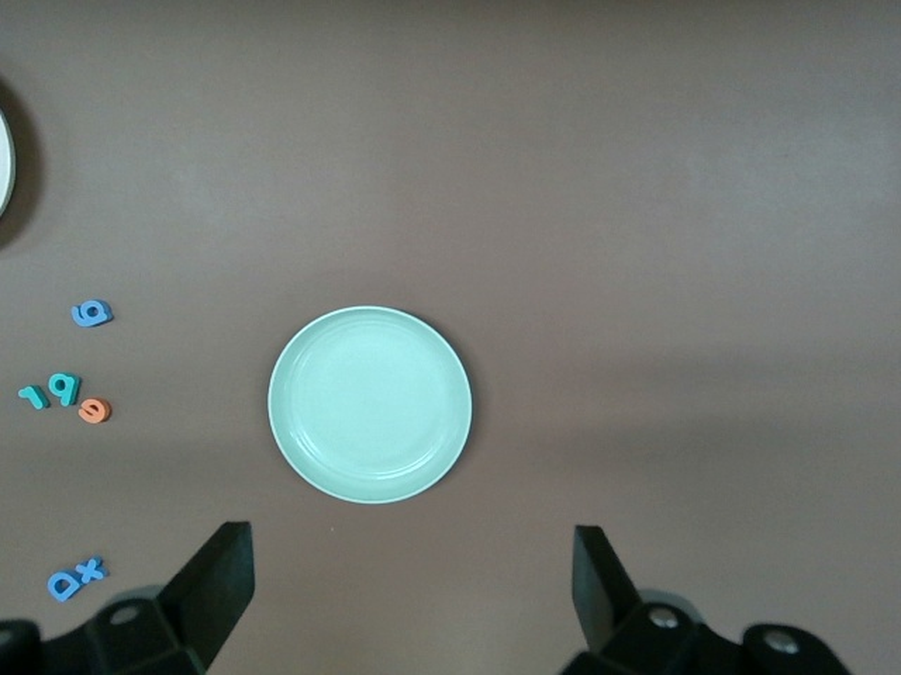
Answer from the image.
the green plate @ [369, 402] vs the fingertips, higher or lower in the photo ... Higher.
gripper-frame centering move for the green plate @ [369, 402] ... Left: 2.8 inches and down: 1.9 inches.
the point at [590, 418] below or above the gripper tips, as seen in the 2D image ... Above.
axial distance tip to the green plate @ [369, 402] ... 15.1 inches.
